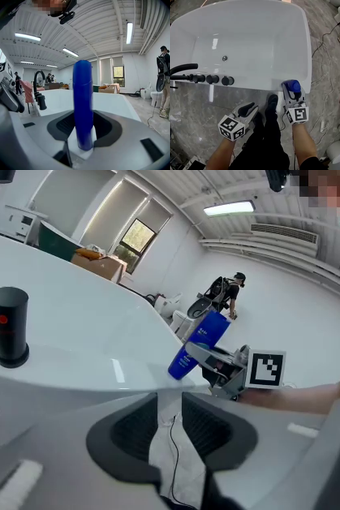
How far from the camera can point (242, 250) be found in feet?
7.699

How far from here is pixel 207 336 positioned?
265 millimetres

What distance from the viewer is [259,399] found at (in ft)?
0.604

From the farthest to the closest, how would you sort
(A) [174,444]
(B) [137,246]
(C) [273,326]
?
(B) [137,246] → (C) [273,326] → (A) [174,444]

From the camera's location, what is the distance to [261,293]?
6.940 ft

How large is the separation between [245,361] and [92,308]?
0.806 metres

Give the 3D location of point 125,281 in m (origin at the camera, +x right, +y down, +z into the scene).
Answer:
(-1.311, -1.702, 3.244)

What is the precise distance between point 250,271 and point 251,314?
115.1 cm

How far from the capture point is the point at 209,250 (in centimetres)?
339.2

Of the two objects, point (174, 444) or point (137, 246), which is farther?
point (137, 246)

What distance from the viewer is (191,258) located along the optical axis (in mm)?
3476

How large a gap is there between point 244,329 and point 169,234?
3297 millimetres

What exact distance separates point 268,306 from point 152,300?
3.070m

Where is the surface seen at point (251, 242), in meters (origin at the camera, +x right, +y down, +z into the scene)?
(1.751, -2.062, 1.863)

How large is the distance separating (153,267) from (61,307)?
3399mm

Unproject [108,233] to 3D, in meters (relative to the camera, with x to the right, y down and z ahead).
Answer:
(-1.580, -2.678, 2.283)

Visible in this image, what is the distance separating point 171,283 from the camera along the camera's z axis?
3.756 m

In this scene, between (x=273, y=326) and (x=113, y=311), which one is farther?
(x=273, y=326)

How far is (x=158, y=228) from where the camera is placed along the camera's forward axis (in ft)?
8.883

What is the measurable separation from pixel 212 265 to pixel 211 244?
0.628 m

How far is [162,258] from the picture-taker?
10.530 ft

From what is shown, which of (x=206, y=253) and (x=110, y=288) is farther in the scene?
(x=206, y=253)

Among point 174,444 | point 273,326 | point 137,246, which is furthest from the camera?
point 137,246
